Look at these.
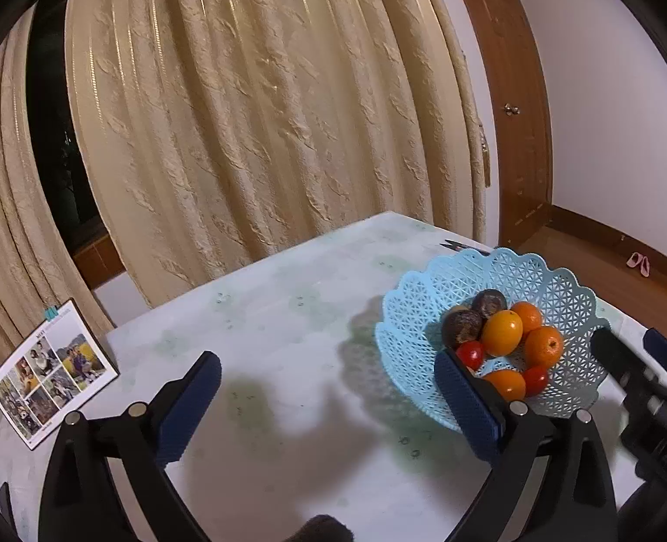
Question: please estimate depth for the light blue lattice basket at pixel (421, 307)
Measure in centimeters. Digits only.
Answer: 26.2

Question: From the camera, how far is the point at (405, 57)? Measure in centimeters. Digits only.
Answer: 64.8

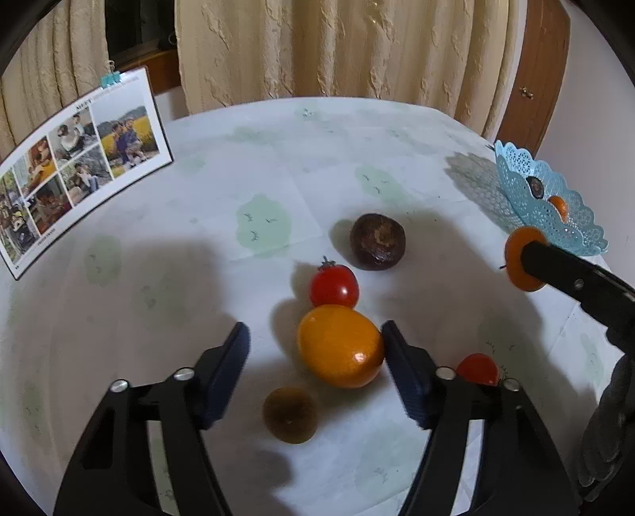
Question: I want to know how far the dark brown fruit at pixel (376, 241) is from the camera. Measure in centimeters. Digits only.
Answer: 15.5

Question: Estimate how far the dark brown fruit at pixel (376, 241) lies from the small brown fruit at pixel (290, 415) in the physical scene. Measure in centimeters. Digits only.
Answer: 11.4

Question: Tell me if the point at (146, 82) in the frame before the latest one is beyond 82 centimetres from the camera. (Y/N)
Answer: N

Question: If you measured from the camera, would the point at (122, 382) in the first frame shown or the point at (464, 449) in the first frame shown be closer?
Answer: point at (464, 449) in the first frame shown

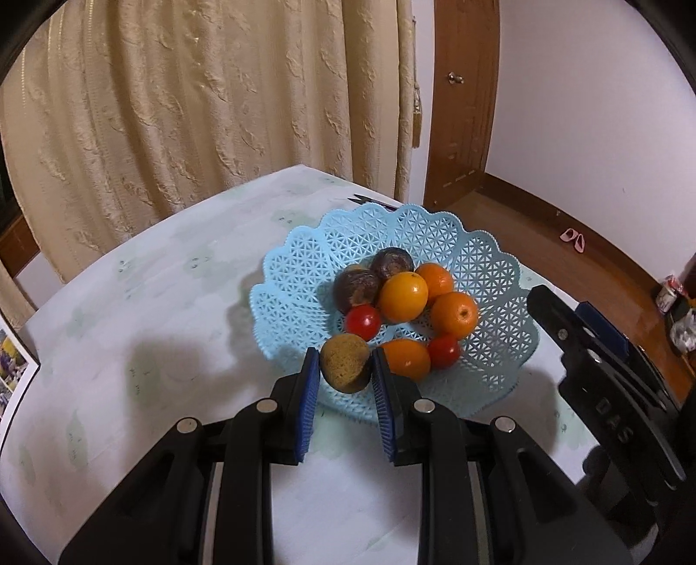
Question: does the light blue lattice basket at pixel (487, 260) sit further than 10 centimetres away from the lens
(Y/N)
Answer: Y

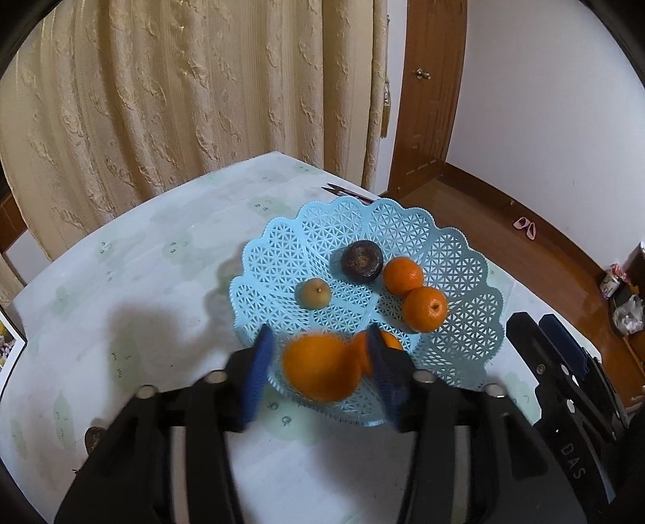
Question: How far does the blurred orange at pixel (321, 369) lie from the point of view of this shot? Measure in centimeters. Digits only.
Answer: 10.2

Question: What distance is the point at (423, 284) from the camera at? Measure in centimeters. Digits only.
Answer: 21.2

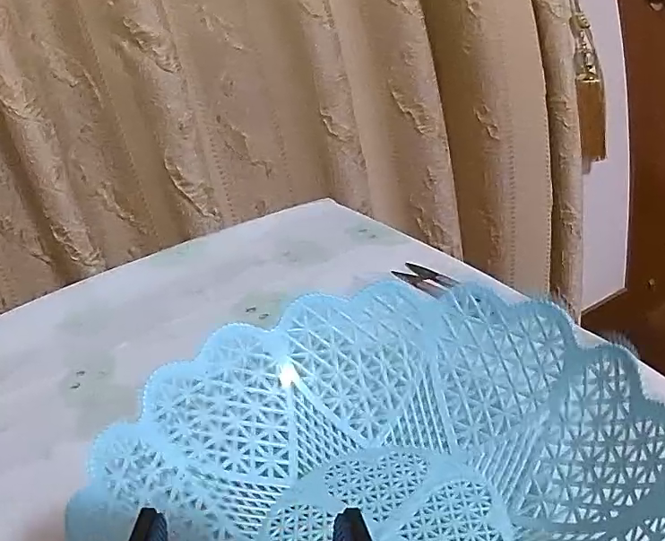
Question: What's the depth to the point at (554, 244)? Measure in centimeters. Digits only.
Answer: 96.5

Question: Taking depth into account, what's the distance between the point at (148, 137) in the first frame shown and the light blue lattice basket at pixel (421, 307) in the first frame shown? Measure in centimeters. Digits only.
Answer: 61.2

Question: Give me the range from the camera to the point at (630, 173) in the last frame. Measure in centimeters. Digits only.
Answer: 129.8

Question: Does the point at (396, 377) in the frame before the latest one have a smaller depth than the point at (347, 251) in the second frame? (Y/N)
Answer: Y

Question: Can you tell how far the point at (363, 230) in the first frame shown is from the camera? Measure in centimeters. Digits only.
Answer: 51.0

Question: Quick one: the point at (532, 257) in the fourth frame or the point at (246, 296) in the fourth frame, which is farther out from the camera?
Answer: point at (532, 257) in the fourth frame

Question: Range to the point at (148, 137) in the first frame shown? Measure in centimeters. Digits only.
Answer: 42.5

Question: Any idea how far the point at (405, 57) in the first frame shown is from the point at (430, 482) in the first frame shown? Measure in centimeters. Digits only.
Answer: 100.6

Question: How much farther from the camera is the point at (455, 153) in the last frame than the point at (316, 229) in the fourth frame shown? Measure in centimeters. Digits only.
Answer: 63.7

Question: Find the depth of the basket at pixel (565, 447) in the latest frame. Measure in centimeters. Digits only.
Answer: 20.1

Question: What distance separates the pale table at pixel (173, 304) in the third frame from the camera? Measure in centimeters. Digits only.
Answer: 25.3

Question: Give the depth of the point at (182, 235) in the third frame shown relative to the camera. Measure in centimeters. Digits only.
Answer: 34.7

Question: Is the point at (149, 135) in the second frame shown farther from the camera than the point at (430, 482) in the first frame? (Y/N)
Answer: Y

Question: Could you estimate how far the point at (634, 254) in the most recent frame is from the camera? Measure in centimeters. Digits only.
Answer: 141.9

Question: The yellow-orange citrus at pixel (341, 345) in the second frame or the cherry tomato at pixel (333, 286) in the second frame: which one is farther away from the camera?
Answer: cherry tomato

